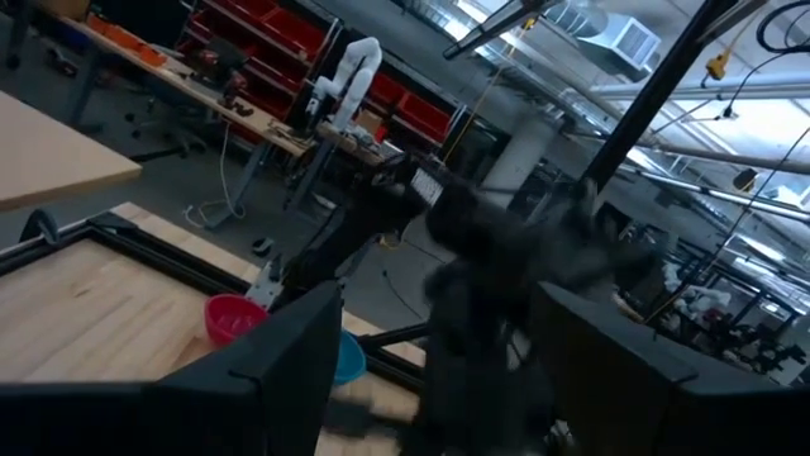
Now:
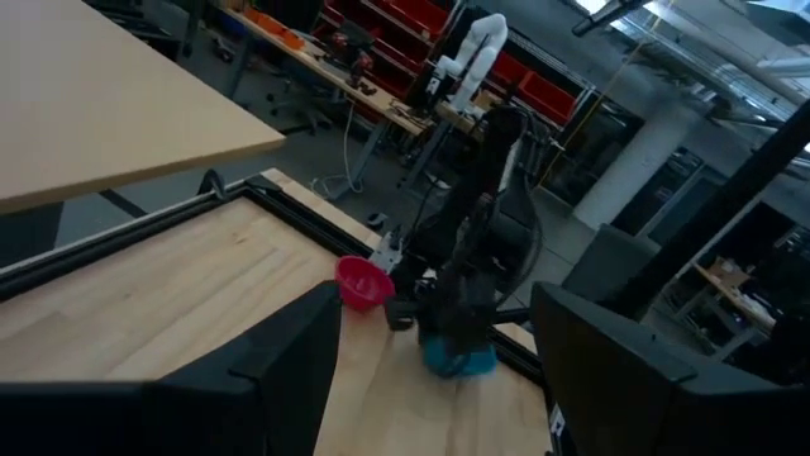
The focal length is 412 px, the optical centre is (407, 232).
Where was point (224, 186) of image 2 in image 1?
[57, 230]
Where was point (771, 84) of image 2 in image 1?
[602, 105]
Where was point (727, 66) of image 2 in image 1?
[569, 89]
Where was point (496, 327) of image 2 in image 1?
[386, 348]
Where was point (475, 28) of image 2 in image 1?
[350, 50]
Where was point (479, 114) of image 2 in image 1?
[360, 133]
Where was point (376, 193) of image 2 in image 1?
[261, 217]
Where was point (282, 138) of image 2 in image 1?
[138, 168]
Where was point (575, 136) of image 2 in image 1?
[453, 150]
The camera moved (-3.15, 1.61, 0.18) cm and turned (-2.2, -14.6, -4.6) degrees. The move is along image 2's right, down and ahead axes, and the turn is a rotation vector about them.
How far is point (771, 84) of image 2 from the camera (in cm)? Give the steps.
In image 1: (602, 105)
Lens distortion: small
Without the rotation = (602, 105) rotated by (2.2, 14.6, 4.6) degrees = (769, 86)
Shift in x = 769 - 771 = -2 px, too small to triangulate
Depth ≈ 372.9 cm
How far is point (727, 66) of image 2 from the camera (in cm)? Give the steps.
In image 1: (569, 89)
Lens distortion: small
Without the rotation = (569, 89) rotated by (2.2, 14.6, 4.6) degrees = (725, 67)
Shift in x = 725 - 727 = -2 px, too small to triangulate
Depth ≈ 416.0 cm
